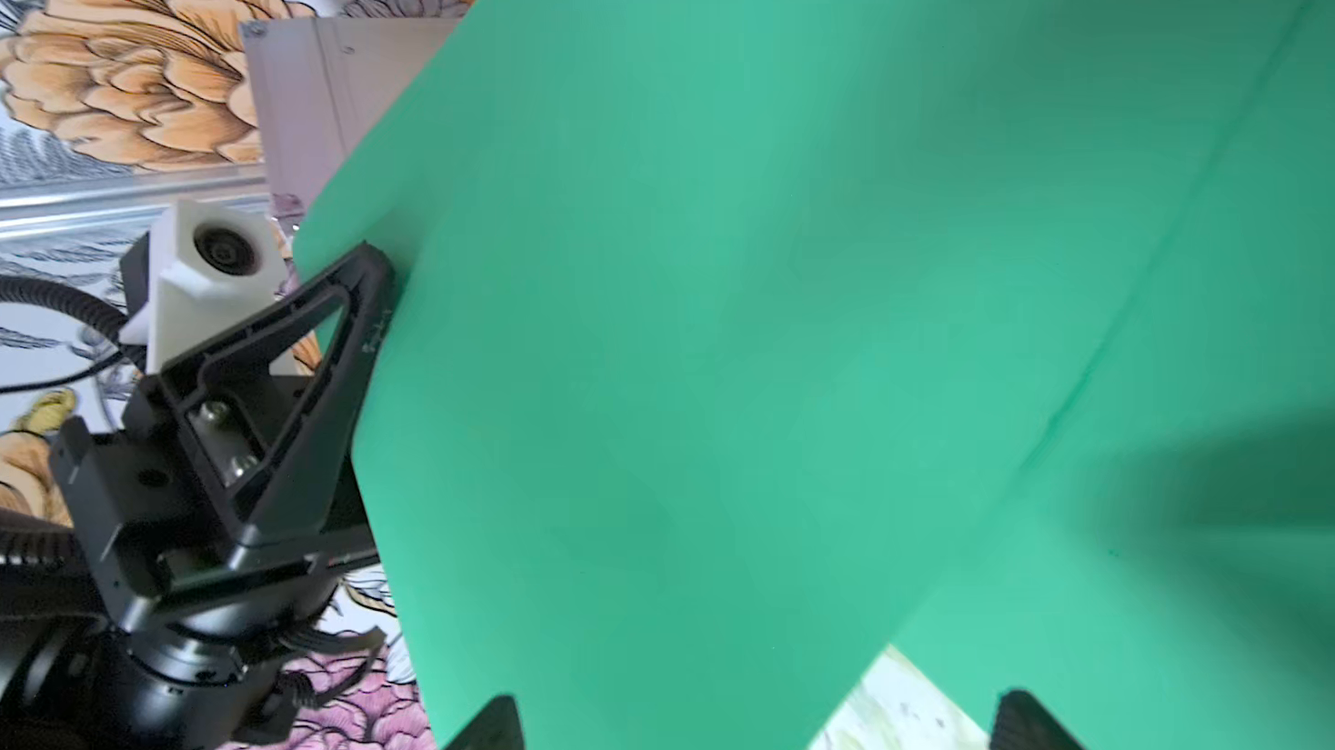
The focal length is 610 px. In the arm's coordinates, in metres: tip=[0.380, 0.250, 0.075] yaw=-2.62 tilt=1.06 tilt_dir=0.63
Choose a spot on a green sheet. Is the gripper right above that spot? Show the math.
Green sheet: pixel (787, 169)
Going straight down, the gripper lands at: (1041, 555)
Offset right in the image ≈ -0.067 m
Offset up in the image ≈ 0.057 m
Image right, in the arm's axes = (cos(yaw), sin(yaw)) = (cos(-2.62), sin(-2.62)) = (-0.867, -0.498)
Image up, in the arm's axes = (-sin(yaw), cos(yaw)) = (0.498, -0.867)
Move = offset right · image right + offset up · image up = -0.067 · (-0.867, -0.498) + 0.057 · (0.498, -0.867) = (0.086, -0.016) m
Goal = tip + move = (0.380, 0.250) + (0.086, -0.016) = (0.466, 0.234) m
Length of the move = √(0.086² + (-0.016)²) = 0.087 m
Lined up (within 0.02 m)? 0.087 ≥ 0.02, so no
